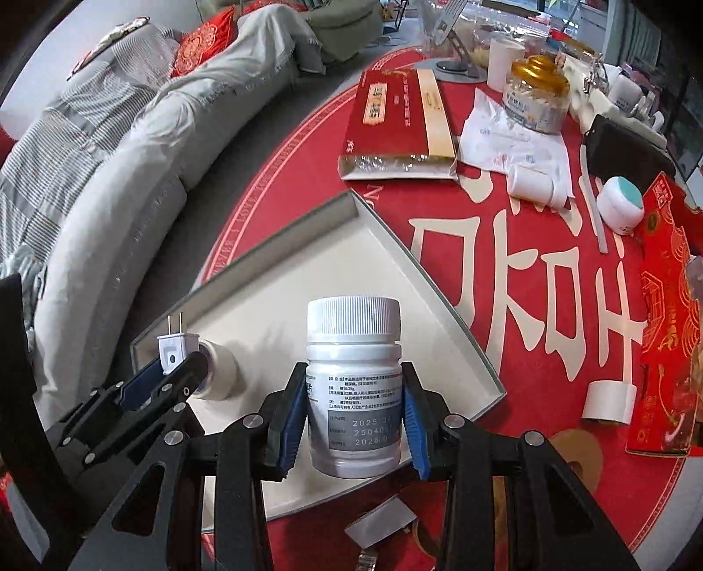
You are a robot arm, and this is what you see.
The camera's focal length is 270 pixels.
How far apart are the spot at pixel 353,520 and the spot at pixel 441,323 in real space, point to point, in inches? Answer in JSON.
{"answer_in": 6.8}
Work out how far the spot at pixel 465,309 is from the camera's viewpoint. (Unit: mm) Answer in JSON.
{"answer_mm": 206}
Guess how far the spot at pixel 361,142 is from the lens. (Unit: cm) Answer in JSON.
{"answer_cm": 26.7}
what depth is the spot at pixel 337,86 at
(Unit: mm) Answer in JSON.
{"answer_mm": 1165}
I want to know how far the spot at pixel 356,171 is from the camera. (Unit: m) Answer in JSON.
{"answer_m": 0.265}
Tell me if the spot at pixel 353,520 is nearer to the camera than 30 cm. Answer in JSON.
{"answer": true}
